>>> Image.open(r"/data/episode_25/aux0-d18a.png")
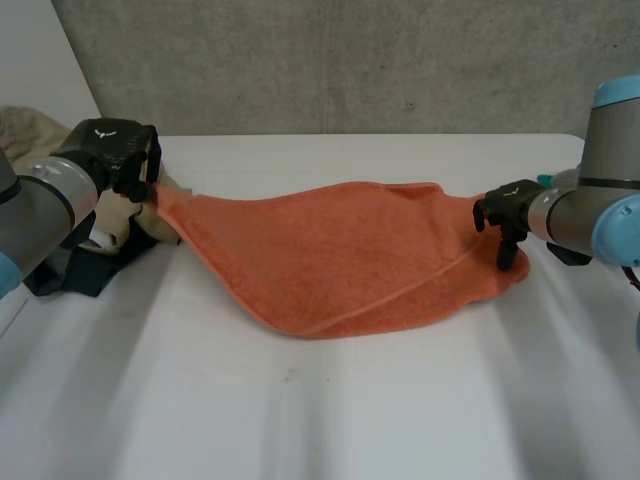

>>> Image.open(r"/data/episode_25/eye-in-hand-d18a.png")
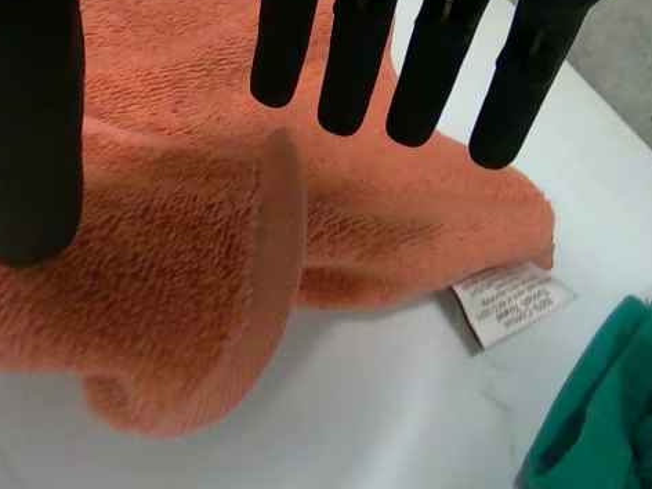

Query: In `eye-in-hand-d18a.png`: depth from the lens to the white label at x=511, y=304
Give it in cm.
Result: 27.7 centimeters
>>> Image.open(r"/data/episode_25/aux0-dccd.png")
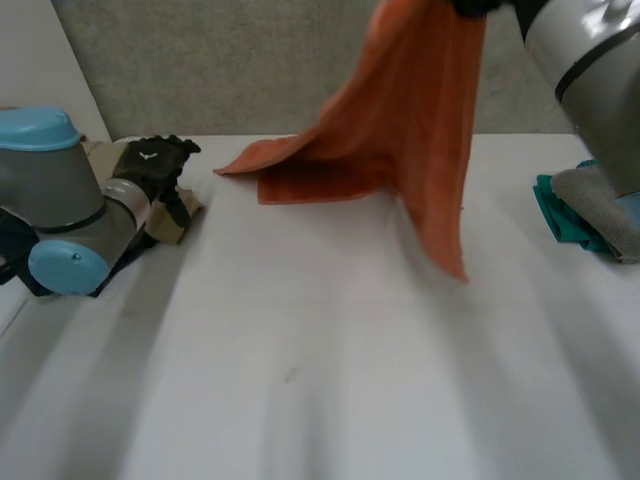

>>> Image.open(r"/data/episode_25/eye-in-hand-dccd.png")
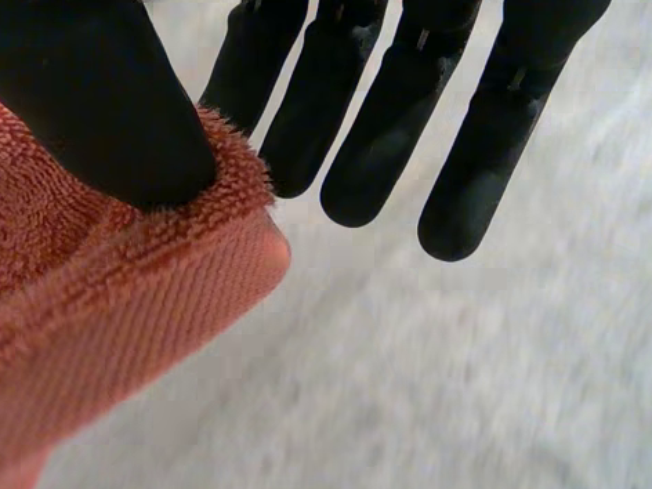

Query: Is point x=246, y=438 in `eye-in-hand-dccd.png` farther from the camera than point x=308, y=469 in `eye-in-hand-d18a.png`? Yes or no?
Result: yes
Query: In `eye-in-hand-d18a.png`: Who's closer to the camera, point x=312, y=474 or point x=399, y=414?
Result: point x=312, y=474
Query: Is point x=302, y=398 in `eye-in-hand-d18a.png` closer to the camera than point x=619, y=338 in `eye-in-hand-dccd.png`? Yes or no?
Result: yes
